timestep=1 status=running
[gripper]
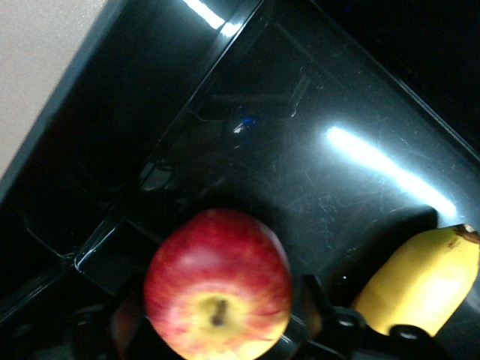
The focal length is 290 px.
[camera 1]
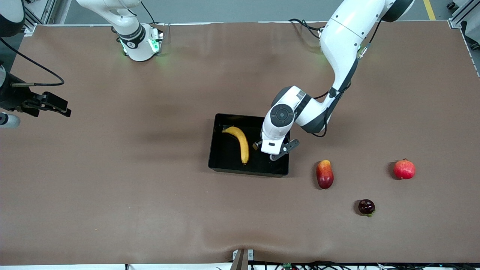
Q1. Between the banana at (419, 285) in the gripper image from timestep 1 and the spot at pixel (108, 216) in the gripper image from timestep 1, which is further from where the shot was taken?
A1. The spot at pixel (108, 216) in the gripper image from timestep 1

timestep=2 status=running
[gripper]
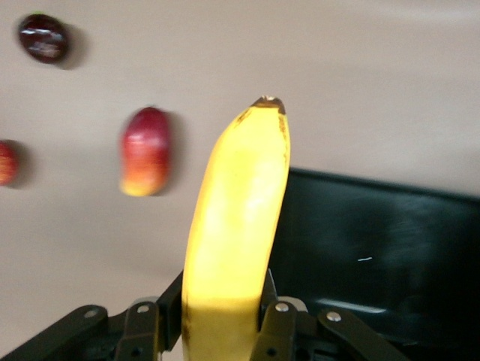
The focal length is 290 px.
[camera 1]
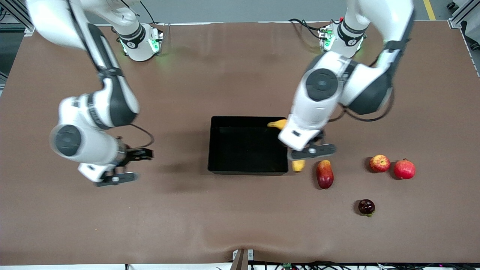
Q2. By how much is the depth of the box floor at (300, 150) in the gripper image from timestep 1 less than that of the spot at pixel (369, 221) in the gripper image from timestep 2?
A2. 23.8 cm

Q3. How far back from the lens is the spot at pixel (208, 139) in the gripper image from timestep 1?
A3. 17.0 cm

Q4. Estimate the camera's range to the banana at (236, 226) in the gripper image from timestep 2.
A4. 12.1 cm

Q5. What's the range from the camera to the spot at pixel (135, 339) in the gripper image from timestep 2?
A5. 9.0 cm

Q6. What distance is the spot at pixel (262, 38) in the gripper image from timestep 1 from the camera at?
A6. 15.6 cm

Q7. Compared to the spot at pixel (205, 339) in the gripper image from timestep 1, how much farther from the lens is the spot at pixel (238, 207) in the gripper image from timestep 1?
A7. 5.3 cm

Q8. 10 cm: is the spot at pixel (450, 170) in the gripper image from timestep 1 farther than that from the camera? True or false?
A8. True

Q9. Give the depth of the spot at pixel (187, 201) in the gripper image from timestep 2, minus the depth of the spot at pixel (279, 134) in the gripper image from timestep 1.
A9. 25.6 cm

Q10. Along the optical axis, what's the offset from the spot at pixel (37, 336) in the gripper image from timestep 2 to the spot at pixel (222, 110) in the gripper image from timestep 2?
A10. 31.0 cm

